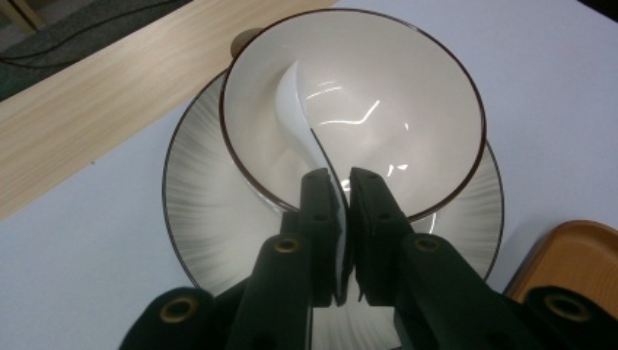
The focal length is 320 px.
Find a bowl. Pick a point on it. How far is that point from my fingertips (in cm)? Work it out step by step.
Where the fingertips would meet: at (336, 196), depth ≈ 11.4 cm
Bowl: at (391, 98), depth ≈ 18.1 cm
Ahead = object depth - fingertip depth = 18.1 - 11.4 = 6.7 cm
Right of the fingertips ≈ 3.7 cm
Down from the fingertips ≈ -5.1 cm
Distance = √(ahead² + right² + down²) = √(6.7² + 3.7² + (-5.1)²) = 9.2 cm
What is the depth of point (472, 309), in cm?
5.1
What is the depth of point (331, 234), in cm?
7.7
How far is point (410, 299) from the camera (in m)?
0.064
